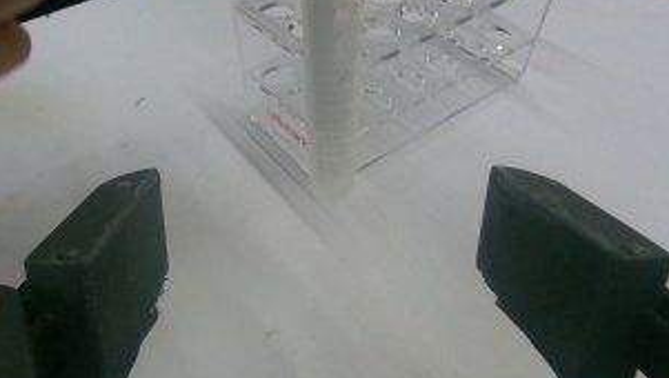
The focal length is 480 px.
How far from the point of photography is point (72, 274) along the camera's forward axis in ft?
0.21

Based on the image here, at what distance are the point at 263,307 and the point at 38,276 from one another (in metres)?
0.15

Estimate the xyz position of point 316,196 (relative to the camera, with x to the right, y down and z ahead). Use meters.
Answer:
(-0.010, 0.004, 0.252)

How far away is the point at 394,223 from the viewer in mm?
241

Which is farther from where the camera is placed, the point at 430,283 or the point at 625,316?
the point at 430,283

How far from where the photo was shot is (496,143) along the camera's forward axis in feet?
0.92

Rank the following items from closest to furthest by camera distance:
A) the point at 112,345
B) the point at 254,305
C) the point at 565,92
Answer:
the point at 112,345 < the point at 254,305 < the point at 565,92

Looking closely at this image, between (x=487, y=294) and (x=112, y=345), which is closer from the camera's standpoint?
(x=112, y=345)

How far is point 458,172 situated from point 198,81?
176mm

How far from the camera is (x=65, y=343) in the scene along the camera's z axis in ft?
0.22

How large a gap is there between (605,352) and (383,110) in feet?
0.61

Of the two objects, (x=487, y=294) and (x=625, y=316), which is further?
(x=487, y=294)

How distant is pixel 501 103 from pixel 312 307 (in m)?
0.18

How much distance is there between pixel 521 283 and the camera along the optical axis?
0.305 feet

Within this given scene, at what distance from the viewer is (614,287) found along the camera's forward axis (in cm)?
7.5

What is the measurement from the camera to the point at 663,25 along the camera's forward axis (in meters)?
0.36

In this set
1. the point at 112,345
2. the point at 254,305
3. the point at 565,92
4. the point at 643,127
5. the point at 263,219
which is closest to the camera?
the point at 112,345

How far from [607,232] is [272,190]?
0.19 meters

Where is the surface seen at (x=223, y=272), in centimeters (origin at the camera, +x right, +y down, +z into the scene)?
(-5.2, 3.9, 22.0)

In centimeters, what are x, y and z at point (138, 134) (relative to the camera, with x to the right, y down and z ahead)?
(-11.8, -3.3, 28.2)

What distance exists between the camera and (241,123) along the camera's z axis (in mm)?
289

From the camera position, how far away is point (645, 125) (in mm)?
290

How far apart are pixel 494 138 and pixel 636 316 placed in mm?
214
